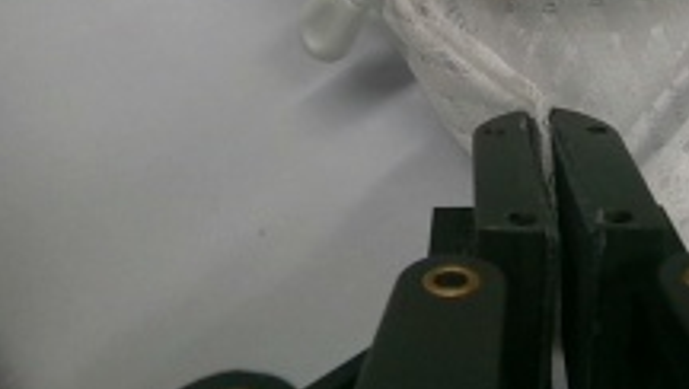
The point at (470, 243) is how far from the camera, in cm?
8.1 cm
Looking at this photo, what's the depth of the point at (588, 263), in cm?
7.3 cm
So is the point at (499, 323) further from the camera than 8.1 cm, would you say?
No
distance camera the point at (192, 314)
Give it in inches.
4.5 in
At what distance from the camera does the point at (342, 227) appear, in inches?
4.6 in
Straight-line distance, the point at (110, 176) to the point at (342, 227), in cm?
4.3 cm
